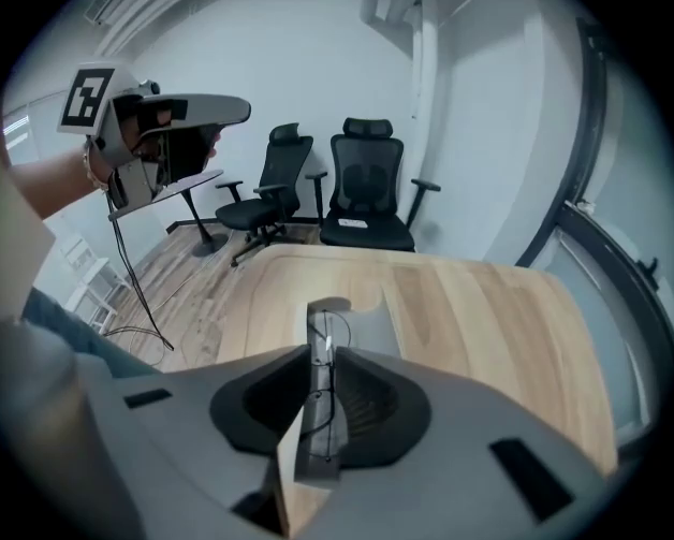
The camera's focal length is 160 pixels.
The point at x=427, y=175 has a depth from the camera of 107.0 cm.
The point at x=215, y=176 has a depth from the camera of 98.8 cm.
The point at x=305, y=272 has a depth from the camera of 23.9 cm.
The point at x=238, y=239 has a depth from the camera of 163.1 cm.
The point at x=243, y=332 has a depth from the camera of 16.7 cm.
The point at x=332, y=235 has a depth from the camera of 88.0 cm.
